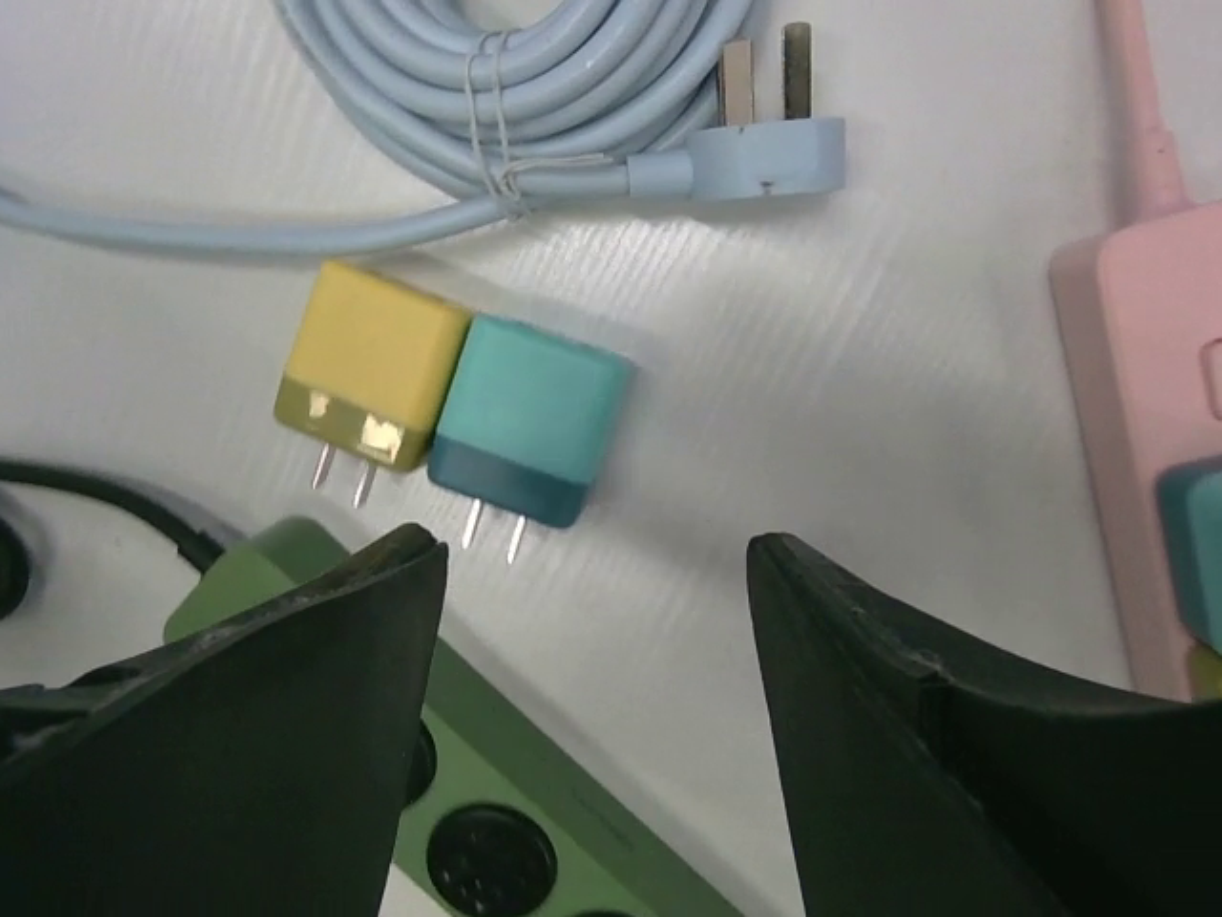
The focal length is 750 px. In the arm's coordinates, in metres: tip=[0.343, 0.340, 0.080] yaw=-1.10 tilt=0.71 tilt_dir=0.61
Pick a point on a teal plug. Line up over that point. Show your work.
Teal plug: pixel (537, 396)
Spot straight below the gripper: (625, 483)
Error right in the picture ≈ -0.019 m
Error up in the picture ≈ 0.027 m
Picture right, in the arm's axes = (cos(yaw), sin(yaw)) = (cos(-1.10), sin(-1.10)) = (0.454, -0.891)
Picture up, in the arm's axes = (-sin(yaw), cos(yaw)) = (0.891, 0.454)
Move = error right · picture right + error up · picture up = -0.019 · (0.454, -0.891) + 0.027 · (0.891, 0.454) = (0.015, 0.029) m
Goal = tip + move = (0.343, 0.340) + (0.015, 0.029) = (0.358, 0.369) m
Length of the move = √(0.015² + 0.029²) = 0.033 m
Already lined up (within 0.02 m)? 0.033 ≥ 0.02, so no
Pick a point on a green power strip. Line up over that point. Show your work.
Green power strip: pixel (510, 831)
Spot straight below the gripper: (625, 483)
Error right in the picture ≈ -0.028 m
Error up in the picture ≈ -0.090 m
Picture right, in the arm's axes = (cos(yaw), sin(yaw)) = (cos(-1.10), sin(-1.10)) = (0.454, -0.891)
Picture up, in the arm's axes = (-sin(yaw), cos(yaw)) = (0.891, 0.454)
Move = error right · picture right + error up · picture up = -0.028 · (0.454, -0.891) + (-0.090) · (0.891, 0.454) = (-0.093, -0.016) m
Goal = tip + move = (0.343, 0.340) + (-0.093, -0.016) = (0.250, 0.324) m
Length of the move = √((-0.093)² + (-0.016)²) = 0.094 m
Already lined up (within 0.02 m)? 0.094 ≥ 0.02, so no
